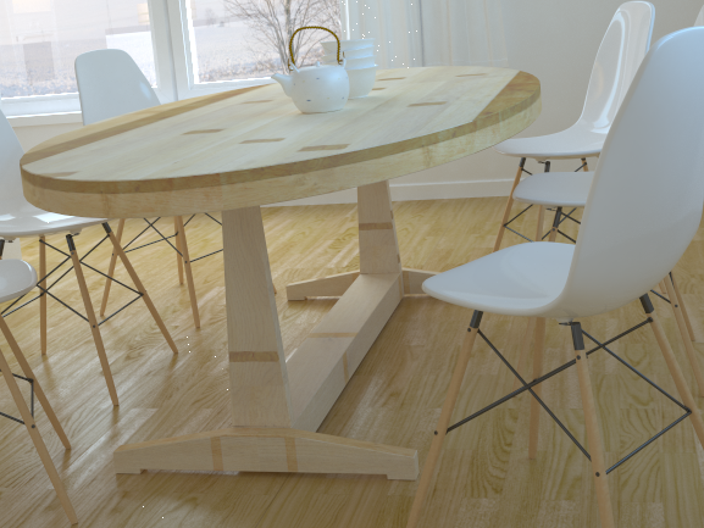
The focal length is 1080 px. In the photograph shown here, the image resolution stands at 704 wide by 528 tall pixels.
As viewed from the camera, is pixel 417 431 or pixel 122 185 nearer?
pixel 122 185

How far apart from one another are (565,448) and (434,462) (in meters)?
0.47

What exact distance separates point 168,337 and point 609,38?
172 centimetres

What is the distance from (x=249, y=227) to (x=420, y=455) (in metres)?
0.62

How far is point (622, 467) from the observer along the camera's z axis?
2.27 m

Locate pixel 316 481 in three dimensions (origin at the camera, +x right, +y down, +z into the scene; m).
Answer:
(-0.07, 0.45, 2.34)

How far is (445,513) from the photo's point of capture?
215cm

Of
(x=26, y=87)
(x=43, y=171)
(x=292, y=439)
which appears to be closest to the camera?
(x=43, y=171)

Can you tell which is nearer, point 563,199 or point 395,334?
point 563,199

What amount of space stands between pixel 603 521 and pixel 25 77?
4.63 meters

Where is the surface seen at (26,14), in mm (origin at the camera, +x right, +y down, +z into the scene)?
(-1722, -1313, 5558)

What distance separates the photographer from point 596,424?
1.79 meters

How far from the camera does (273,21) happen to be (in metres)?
5.26

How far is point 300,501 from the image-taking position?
7.41 feet

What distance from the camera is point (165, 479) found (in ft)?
7.93

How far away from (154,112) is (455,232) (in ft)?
5.83

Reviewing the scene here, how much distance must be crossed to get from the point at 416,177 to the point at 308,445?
118 inches

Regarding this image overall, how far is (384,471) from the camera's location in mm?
2312

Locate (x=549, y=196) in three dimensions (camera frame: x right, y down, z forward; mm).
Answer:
(493, -168, 2702)

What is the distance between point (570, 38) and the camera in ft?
16.0

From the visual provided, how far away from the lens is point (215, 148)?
6.98 feet

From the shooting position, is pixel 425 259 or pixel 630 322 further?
pixel 425 259

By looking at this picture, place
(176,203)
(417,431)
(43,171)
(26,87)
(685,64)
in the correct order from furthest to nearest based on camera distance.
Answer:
1. (26,87)
2. (417,431)
3. (43,171)
4. (176,203)
5. (685,64)
